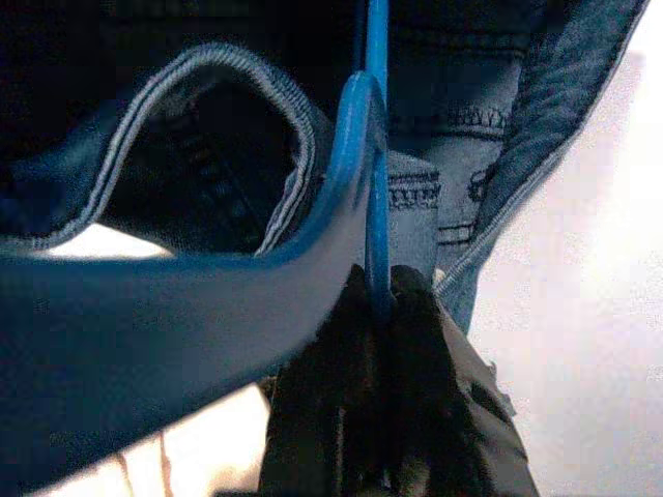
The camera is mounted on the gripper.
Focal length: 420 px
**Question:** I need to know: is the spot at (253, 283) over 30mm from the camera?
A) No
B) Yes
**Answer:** B

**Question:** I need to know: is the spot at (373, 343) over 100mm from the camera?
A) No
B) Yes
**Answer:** A

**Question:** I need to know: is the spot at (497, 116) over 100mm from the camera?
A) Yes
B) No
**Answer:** A

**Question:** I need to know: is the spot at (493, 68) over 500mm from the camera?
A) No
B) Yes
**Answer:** A

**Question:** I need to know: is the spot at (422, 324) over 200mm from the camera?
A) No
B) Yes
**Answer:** A

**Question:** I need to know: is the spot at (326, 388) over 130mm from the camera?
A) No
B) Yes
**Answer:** A

